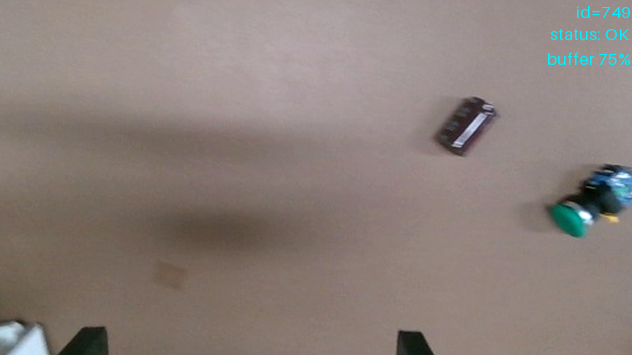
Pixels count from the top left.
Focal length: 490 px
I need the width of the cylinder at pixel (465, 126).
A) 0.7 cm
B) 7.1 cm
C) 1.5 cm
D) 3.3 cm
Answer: D)
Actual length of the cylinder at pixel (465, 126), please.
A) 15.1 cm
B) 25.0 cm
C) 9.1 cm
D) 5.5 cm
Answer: D)
